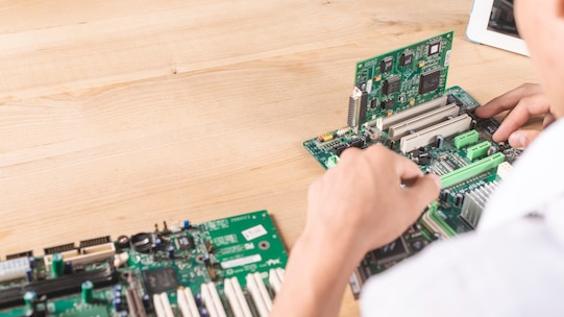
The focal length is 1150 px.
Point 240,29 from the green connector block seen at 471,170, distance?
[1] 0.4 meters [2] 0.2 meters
1
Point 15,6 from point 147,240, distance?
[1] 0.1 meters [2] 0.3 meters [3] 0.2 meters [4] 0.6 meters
4
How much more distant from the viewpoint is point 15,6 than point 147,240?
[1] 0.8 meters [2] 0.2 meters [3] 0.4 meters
3
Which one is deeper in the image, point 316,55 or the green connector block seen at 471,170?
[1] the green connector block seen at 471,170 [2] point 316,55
2
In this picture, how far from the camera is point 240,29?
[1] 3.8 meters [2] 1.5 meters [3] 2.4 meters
2
